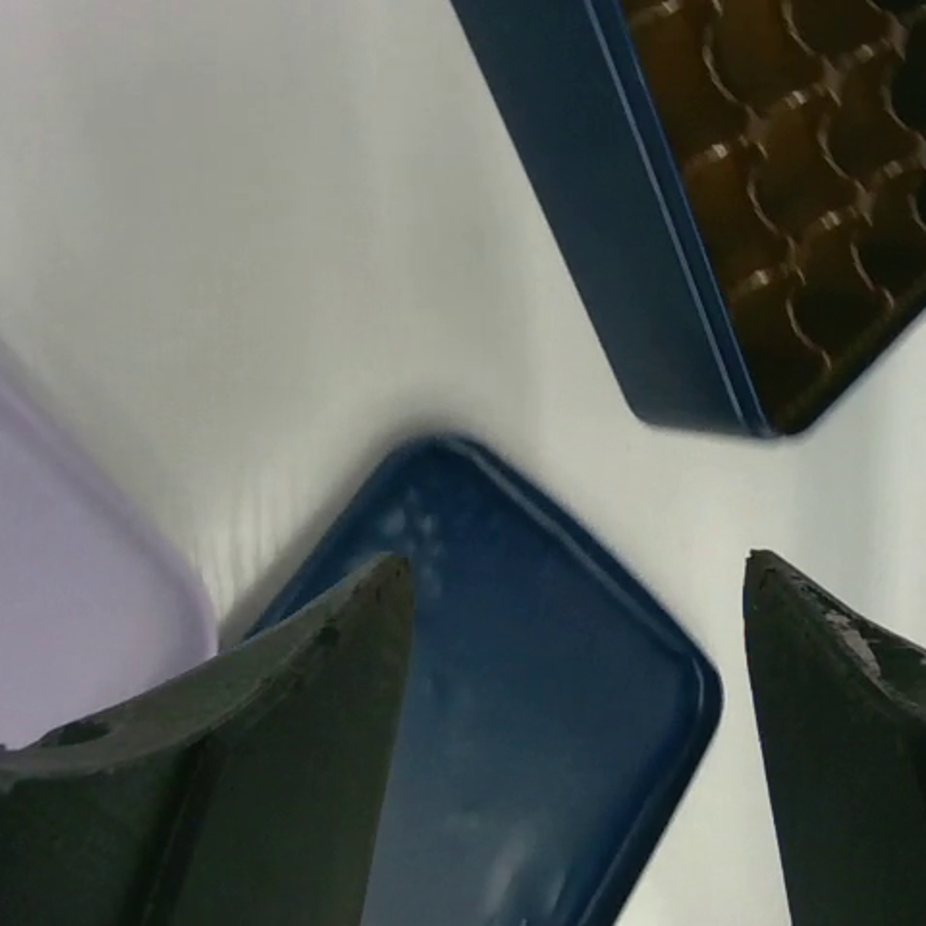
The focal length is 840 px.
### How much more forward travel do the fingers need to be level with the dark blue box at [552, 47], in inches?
In the pointing direction, the distance still to close between the jaws and the dark blue box at [552, 47] is 5.6 in.

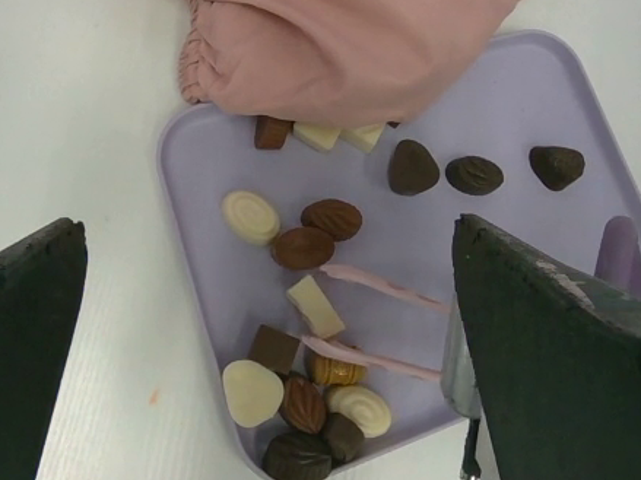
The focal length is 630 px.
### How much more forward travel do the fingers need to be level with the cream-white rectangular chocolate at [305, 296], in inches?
In the pointing direction, the distance still to close between the jaws and the cream-white rectangular chocolate at [305, 296] is 3.2 in.

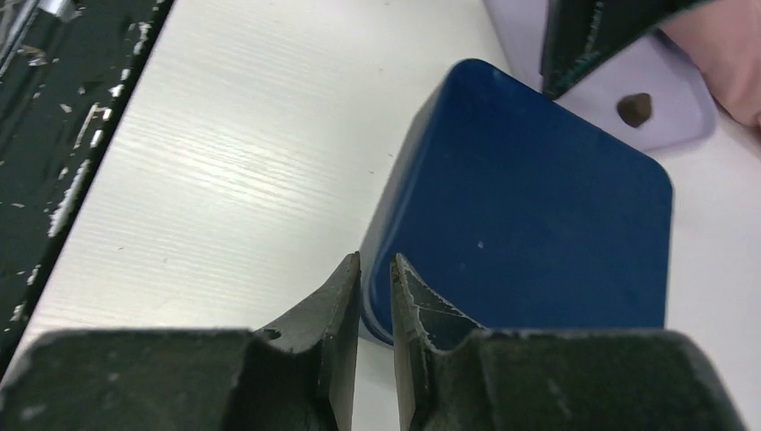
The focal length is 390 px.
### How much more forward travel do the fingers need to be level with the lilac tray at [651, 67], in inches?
In the pointing direction, the distance still to close between the jaws and the lilac tray at [651, 67] is 11.1 in.

